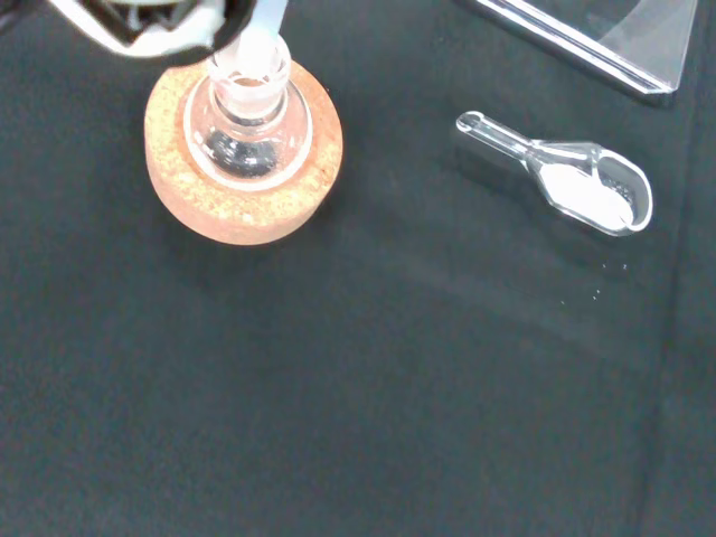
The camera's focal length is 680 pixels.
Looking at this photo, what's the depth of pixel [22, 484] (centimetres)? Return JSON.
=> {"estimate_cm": 24.9}
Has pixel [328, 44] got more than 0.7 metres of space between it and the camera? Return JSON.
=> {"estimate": false}
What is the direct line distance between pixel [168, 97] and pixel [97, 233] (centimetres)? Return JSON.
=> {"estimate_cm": 6.1}
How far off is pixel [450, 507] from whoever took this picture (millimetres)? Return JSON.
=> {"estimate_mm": 294}
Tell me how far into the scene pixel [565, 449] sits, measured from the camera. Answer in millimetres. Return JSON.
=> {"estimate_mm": 316}
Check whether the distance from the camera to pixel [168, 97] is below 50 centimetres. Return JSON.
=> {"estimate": true}
